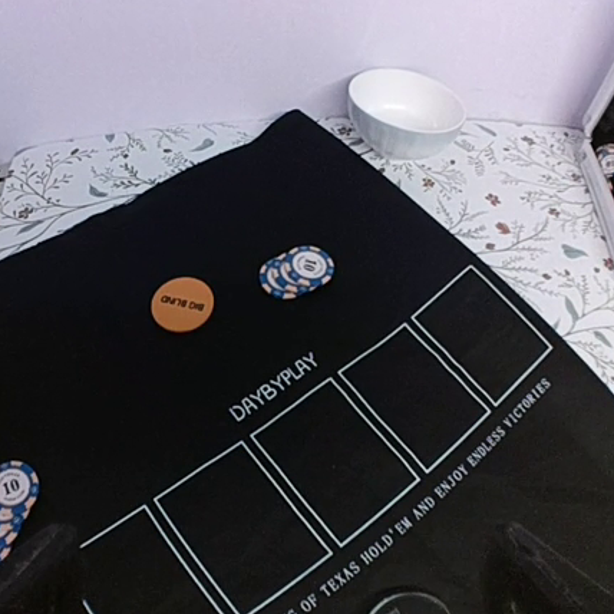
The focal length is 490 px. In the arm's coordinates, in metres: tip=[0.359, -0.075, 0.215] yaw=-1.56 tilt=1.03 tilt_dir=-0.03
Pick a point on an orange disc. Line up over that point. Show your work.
Orange disc: at (181, 301)
Going straight down, the gripper lands at: (264, 582)
Gap right in the picture ≈ -0.066 m
Gap up in the picture ≈ 0.201 m
Picture right, in the arm's axes = (cos(yaw), sin(yaw)) = (cos(-1.56), sin(-1.56)) = (0.011, -1.000)
Picture up, in the arm's axes = (-sin(yaw), cos(yaw)) = (1.000, 0.011)
Move = gap right × picture right + gap up × picture up = -0.066 × (0.011, -1.000) + 0.201 × (1.000, 0.011) = (0.200, 0.068) m
Goal = tip + move = (0.359, -0.075) + (0.200, 0.068) = (0.559, -0.007) m
Distance to move = √(0.200² + 0.068²) = 0.211 m
Already lined up (within 0.02 m)? 0.211 ≥ 0.02, so no
